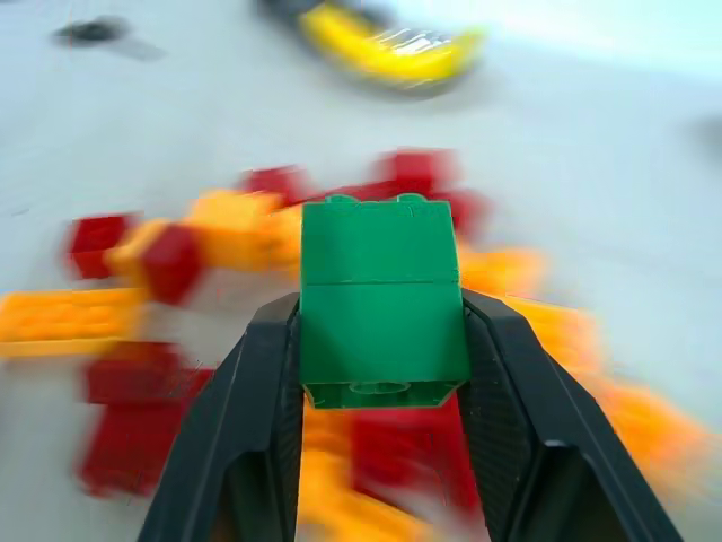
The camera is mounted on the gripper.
What distance is the green block from the camera at? If it isn't there, say n/a.
9 cm
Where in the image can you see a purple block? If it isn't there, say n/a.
n/a
